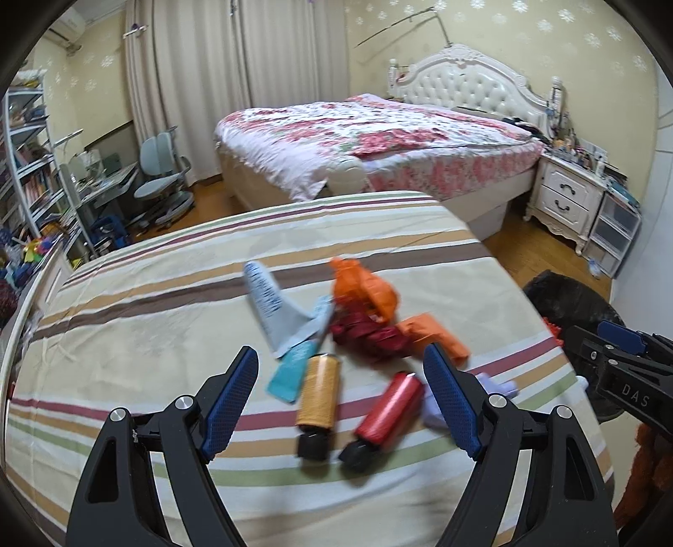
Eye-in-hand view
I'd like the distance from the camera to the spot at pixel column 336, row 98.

Roughly 2.564 m

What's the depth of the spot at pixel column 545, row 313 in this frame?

Roughly 0.344 m

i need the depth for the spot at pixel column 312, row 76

Roughly 2.235 m

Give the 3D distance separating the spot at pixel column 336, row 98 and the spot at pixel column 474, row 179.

Roughly 2.546 m

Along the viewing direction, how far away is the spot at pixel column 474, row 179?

Roughly 0.894 m

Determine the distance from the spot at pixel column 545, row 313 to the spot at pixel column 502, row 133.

Roughly 1.305 m

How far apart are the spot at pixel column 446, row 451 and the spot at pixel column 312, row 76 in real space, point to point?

Roughly 3.262 m

